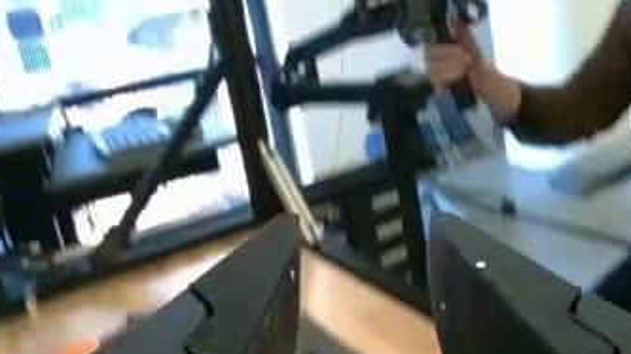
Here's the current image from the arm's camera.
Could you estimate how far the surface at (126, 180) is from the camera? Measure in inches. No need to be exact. about 44 inches
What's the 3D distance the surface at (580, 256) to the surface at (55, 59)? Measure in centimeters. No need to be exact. about 270 centimeters
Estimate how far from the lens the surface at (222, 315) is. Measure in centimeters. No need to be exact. about 7 centimeters
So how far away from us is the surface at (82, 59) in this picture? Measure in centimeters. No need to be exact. about 320 centimeters
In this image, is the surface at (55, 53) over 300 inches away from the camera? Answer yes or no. no
